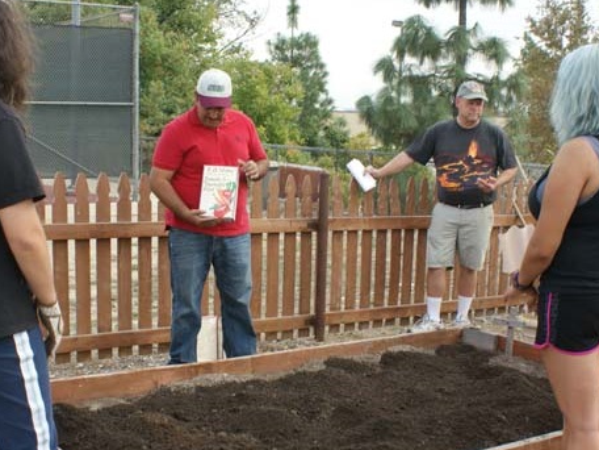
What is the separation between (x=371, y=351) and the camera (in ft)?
18.1

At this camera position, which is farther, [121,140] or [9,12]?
[121,140]

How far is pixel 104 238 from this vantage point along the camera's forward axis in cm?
568

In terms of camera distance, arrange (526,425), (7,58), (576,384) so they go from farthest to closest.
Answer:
1. (526,425)
2. (576,384)
3. (7,58)

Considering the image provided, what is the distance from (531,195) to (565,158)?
239 mm

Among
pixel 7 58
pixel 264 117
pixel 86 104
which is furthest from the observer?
pixel 264 117

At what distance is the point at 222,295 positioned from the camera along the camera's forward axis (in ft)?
17.6

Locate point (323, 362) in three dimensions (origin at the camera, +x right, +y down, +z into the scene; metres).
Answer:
(0.15, 0.87, 5.21)

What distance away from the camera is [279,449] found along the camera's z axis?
12.3ft

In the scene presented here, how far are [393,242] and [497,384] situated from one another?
2409 mm

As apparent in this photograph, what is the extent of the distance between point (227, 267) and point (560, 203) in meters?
2.74

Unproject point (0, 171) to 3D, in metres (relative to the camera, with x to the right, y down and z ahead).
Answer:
(-0.84, -0.15, 2.32)

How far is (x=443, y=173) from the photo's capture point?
6687mm

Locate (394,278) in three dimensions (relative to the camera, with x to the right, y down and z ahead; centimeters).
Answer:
(81, 46, 713)

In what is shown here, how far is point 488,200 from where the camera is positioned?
6.74 meters

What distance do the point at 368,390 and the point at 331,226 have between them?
2.20 meters

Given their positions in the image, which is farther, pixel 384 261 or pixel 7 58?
pixel 384 261

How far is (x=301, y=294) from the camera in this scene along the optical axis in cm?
662

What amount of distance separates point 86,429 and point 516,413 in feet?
7.23

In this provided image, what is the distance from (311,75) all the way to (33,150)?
1284 inches

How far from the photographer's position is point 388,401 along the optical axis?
4507 millimetres

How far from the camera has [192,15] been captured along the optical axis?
22.5 meters

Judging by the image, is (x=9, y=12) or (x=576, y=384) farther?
(x=576, y=384)
